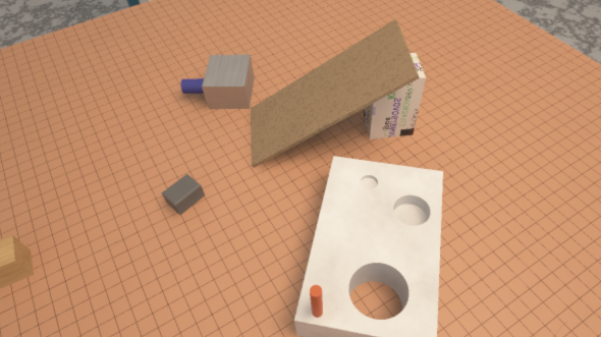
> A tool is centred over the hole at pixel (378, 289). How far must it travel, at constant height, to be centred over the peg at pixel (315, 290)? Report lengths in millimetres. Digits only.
59
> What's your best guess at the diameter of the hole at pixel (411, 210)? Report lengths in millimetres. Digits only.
37
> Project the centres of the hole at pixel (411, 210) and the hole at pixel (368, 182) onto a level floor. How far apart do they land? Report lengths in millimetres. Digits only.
55
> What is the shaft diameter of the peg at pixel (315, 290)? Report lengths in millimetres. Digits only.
10
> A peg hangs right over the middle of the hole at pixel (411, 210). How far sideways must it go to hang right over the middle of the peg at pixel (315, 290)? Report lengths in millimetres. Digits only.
142
